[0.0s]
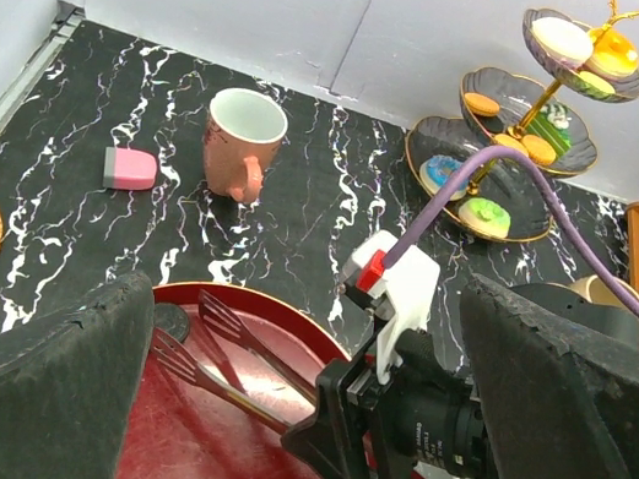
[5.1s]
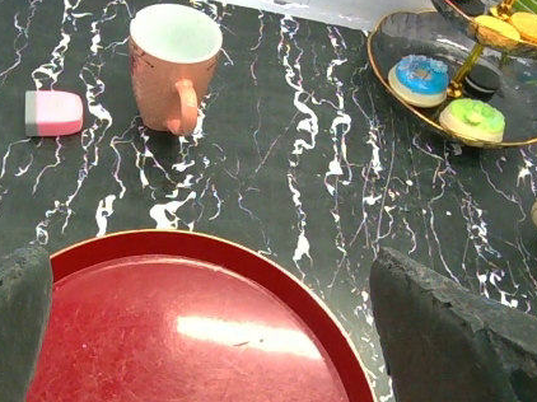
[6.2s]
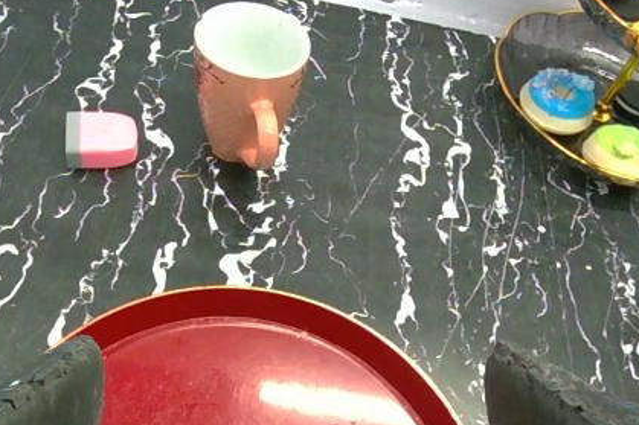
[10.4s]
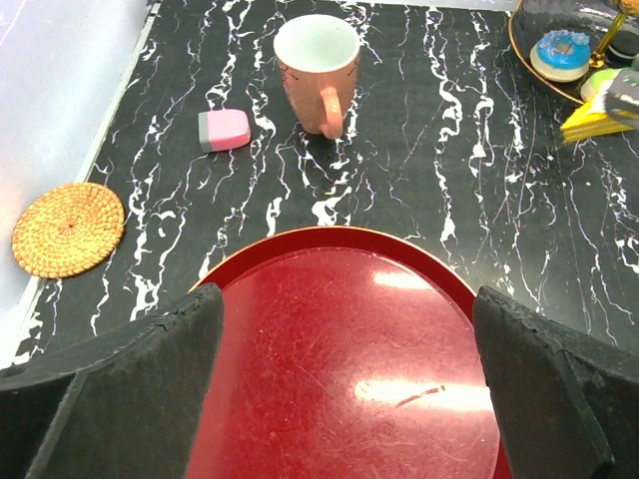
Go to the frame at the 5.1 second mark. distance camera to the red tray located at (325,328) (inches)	17.0
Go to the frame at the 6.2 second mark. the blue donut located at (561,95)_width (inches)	2.8
